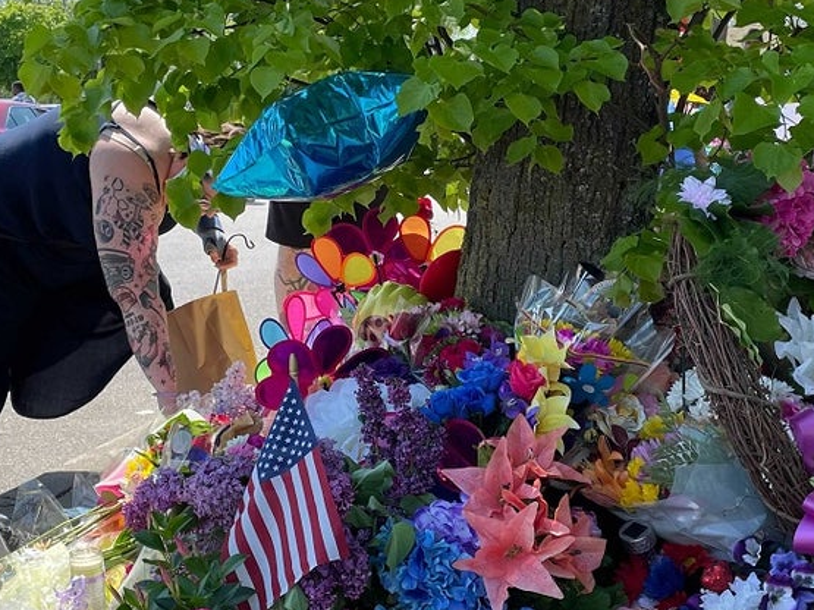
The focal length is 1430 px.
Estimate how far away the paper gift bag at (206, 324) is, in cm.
439.1
